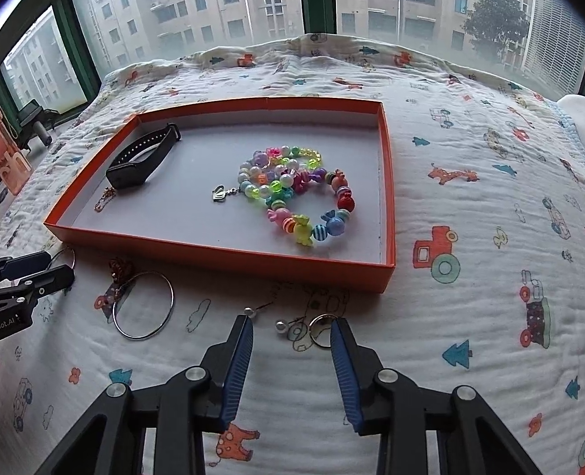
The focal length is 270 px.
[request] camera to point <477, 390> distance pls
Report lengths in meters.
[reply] About 0.101 m.
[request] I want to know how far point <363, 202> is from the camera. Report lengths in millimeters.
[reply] About 188 mm.
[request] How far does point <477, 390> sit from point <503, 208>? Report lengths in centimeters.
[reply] About 15.1 cm.
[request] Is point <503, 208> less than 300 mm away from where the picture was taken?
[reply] Yes.
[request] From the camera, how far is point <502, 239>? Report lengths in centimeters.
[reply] About 15.7 cm.
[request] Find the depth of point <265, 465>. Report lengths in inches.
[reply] About 3.7 in.
